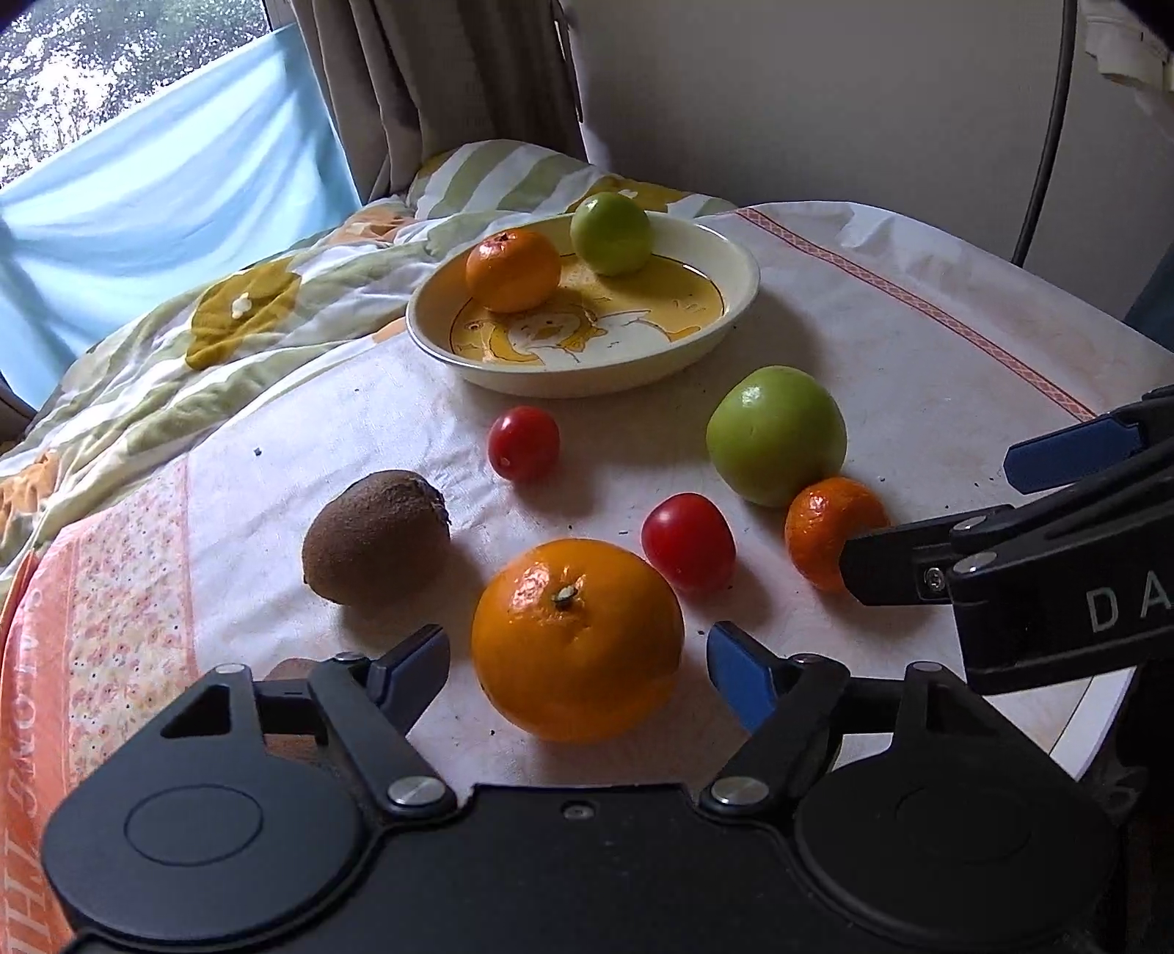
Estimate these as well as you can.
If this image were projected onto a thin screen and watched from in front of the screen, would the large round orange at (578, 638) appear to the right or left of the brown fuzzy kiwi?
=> right
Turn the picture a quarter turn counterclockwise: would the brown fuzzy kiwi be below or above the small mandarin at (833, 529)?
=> below
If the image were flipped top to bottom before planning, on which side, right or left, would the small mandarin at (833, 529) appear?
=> right
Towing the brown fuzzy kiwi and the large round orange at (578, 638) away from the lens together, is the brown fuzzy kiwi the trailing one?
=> no
